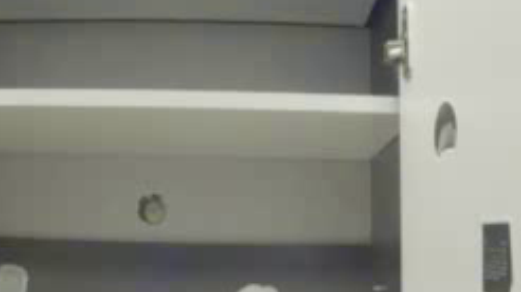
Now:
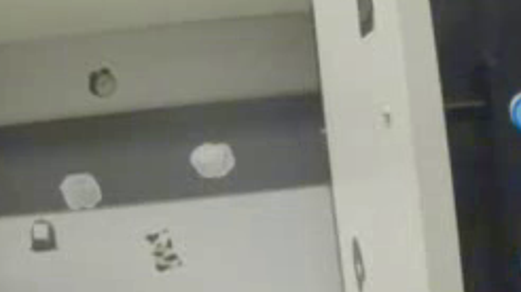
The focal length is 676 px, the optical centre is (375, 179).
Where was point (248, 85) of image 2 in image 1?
[302, 231]
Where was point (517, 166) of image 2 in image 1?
out of view
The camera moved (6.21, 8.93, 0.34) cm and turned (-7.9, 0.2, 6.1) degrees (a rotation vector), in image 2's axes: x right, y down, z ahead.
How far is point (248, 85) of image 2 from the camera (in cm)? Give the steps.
In image 1: (302, 231)
Lens distortion: too large to triangulate
Depth by eye: about 76.8 cm
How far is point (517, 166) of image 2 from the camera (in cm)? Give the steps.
In image 1: out of view, so can't triangulate
Depth by eye: about 93.7 cm
